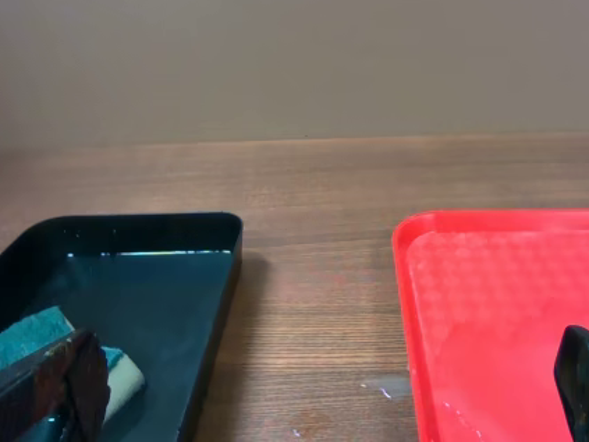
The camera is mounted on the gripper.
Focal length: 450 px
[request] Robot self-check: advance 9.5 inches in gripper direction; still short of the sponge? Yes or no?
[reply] no
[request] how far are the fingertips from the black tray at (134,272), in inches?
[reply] 13.0 inches
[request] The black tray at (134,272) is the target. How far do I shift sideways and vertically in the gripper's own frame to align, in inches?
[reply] 6.6 inches to the left, then 6.1 inches down
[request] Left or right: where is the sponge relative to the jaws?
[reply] left
